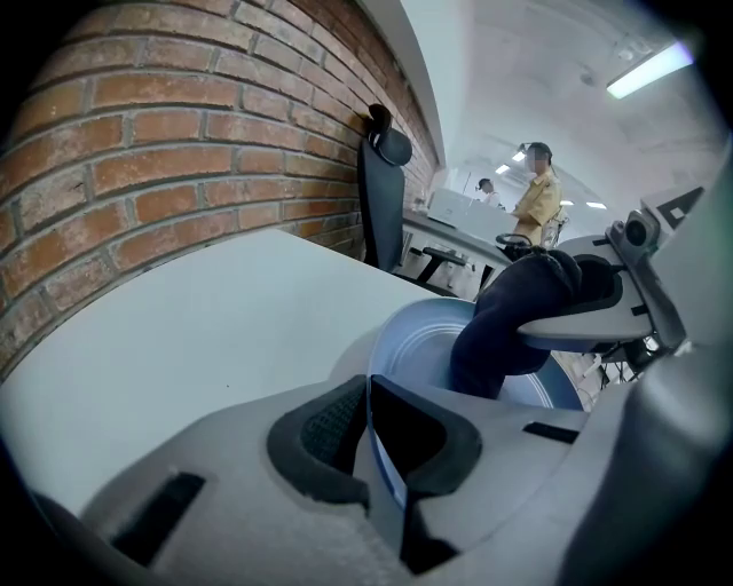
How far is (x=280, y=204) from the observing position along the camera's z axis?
367 millimetres

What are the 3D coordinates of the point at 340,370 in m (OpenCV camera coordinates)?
(-0.023, 0.070, 0.146)

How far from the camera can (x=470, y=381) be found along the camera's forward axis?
0.138 metres

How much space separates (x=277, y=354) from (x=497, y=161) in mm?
4113

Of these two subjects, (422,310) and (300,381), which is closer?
(300,381)

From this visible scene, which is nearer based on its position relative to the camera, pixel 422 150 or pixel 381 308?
pixel 381 308

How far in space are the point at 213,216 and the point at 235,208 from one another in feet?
0.156

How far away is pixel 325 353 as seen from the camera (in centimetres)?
15.6

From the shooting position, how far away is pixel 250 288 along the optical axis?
19.9cm

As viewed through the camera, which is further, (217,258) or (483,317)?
(217,258)

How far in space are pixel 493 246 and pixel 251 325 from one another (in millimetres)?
1350

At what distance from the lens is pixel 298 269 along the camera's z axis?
0.259 metres

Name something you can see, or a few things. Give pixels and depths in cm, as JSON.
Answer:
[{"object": "cloth", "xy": [515, 316], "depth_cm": 9.5}]

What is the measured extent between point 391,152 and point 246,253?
0.600m

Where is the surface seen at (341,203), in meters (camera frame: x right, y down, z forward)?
(-0.090, -0.327, 0.591)

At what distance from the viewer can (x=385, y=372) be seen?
14.1 cm

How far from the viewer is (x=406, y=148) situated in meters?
0.577

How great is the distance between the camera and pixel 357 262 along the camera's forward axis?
1.045 feet
